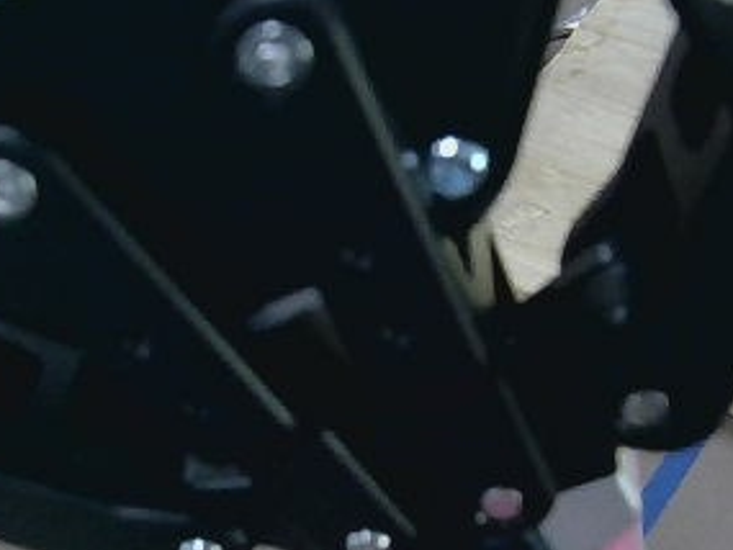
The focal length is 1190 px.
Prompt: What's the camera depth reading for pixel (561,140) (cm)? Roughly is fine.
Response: 53

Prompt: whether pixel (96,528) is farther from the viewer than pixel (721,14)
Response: yes

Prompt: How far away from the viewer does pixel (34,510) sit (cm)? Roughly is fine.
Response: 11

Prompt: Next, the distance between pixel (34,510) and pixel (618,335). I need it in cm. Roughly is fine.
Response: 6

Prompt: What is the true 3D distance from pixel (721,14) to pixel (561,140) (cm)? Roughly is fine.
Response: 45

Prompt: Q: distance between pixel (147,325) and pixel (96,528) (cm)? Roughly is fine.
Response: 3

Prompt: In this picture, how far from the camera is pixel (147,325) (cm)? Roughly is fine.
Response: 10

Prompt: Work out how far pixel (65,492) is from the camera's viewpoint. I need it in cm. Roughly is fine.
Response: 11

